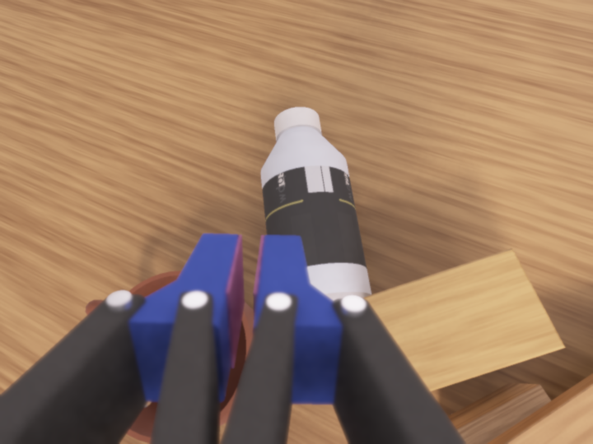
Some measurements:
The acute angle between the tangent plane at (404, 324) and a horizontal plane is 0°.
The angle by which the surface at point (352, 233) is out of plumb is 34°.
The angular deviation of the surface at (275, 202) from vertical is 51°.
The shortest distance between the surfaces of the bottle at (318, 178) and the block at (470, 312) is 0.2in.
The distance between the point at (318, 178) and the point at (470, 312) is 4.0in.
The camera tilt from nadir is 22°.
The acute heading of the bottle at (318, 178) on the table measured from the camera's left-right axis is 83°.
